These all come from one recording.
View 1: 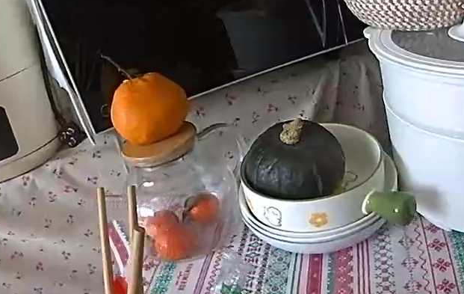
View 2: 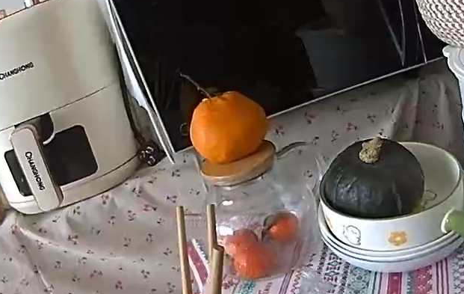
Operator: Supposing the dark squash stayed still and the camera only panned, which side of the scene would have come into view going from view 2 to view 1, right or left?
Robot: right
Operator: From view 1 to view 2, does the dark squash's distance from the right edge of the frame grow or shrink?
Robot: shrink
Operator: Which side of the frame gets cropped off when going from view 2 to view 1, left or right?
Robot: left
